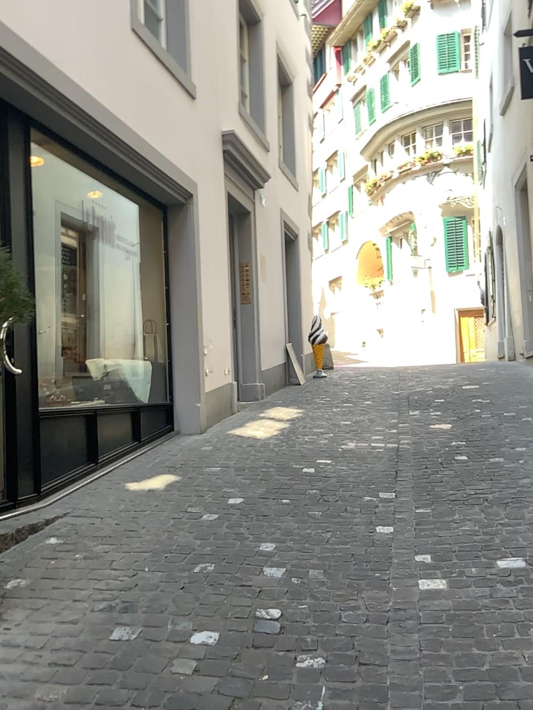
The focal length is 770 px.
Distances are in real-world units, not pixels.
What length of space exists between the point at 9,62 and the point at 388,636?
341 cm

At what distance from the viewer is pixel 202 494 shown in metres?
4.63

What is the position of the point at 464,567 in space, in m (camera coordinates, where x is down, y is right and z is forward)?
(0.90, 0.84, 3.30)

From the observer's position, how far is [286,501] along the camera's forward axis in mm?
4433

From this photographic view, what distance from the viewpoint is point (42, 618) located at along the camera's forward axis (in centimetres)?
294

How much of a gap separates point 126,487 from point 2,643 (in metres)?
2.11

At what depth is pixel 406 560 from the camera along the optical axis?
343cm

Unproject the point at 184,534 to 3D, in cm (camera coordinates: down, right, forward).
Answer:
(91, -41, 388)

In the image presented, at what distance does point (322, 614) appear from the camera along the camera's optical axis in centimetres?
292

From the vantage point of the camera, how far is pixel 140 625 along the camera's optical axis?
2.86 metres

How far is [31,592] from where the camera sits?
319cm

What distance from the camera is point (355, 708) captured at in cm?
228

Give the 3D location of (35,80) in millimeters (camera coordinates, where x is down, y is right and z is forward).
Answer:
(-1557, -1308, 4359)

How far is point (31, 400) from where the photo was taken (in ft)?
14.6
